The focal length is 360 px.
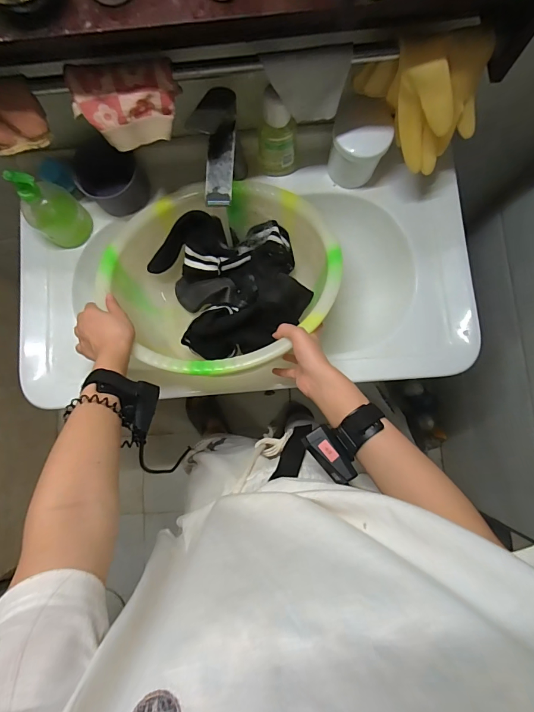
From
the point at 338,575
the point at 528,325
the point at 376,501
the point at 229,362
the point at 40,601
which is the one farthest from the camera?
the point at 528,325

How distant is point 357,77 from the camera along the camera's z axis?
51.9 centimetres

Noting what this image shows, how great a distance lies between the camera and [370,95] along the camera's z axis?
1.735 ft

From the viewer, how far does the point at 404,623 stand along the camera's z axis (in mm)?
211

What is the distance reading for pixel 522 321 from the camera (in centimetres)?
90.5

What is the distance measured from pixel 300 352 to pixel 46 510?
1.030 ft

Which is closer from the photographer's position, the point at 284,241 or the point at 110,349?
the point at 110,349

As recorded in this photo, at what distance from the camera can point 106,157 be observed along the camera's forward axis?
67.3 cm

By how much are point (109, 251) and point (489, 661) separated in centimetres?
65.0

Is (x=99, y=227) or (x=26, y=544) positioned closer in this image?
(x=26, y=544)

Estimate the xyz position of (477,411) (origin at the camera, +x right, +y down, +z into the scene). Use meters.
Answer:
(0.650, 0.171, 1.116)

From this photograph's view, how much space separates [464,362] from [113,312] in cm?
57.7

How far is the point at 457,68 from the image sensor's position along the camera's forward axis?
451 millimetres

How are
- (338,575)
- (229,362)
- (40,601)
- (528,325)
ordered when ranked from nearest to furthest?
(40,601) < (338,575) < (229,362) < (528,325)

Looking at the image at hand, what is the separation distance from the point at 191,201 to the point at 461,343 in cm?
54.4

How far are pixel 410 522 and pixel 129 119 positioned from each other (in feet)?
1.852

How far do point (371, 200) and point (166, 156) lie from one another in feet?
1.252

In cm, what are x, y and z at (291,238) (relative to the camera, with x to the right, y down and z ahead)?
(4.5, -22.0, 67.8)

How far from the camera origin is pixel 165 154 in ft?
2.131

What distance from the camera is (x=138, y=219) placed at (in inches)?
25.49

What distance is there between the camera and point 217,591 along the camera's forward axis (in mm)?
250

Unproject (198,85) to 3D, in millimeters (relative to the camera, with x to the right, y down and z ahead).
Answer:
(-98, -391, 523)

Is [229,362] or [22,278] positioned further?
[22,278]
